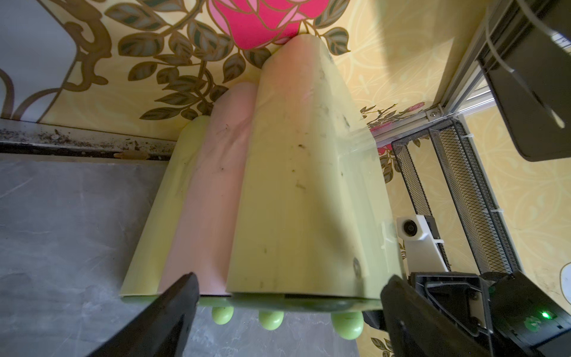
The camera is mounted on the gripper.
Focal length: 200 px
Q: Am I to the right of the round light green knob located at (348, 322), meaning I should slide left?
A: Nope
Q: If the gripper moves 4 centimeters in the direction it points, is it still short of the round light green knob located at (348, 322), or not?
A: Nope
